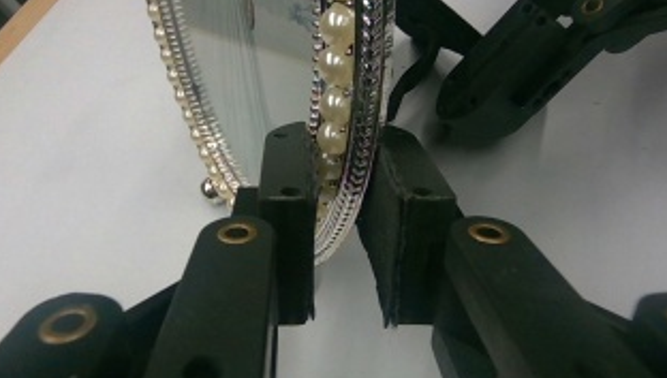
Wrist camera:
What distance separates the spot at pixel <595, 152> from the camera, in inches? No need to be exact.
6 inches
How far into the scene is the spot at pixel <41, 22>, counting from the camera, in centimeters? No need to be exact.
35 centimeters
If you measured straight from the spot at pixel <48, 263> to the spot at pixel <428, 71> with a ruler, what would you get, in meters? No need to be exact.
0.19 meters
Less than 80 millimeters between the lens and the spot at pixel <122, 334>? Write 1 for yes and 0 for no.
1
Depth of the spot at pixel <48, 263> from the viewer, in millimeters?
205 millimeters
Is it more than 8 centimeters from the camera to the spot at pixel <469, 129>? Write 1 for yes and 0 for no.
1
